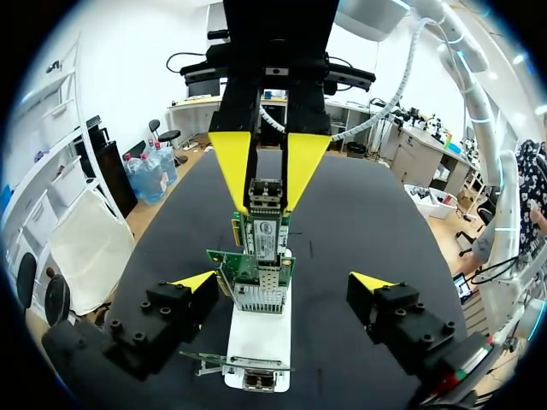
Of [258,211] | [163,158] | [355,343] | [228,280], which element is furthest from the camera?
[163,158]

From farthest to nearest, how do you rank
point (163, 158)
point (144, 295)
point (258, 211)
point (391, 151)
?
point (391, 151), point (163, 158), point (144, 295), point (258, 211)

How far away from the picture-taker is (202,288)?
88 mm

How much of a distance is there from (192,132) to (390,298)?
3499mm

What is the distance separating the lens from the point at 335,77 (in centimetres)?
11.7

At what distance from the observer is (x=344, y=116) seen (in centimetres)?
230.6

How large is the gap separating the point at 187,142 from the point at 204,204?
2869 mm

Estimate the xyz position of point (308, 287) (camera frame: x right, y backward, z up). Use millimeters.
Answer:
(42, -255, -120)

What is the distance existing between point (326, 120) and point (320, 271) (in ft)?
0.783

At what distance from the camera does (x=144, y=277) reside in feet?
0.751

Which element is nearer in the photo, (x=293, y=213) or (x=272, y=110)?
(x=293, y=213)

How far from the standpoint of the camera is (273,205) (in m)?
0.097

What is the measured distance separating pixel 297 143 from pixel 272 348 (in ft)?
0.747

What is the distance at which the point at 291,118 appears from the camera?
0.101 metres

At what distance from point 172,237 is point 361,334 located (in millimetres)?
370

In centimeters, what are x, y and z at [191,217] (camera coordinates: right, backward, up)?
(-19.2, -34.7, -1.8)

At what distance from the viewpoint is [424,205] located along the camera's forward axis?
140.2cm

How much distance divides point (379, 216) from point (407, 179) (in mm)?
1676

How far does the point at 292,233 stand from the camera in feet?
1.100

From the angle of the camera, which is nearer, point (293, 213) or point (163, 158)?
point (293, 213)

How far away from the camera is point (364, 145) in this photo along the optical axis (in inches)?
91.06

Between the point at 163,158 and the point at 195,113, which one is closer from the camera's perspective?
the point at 163,158

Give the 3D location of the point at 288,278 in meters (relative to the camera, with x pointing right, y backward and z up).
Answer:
(0.005, -0.141, -0.057)
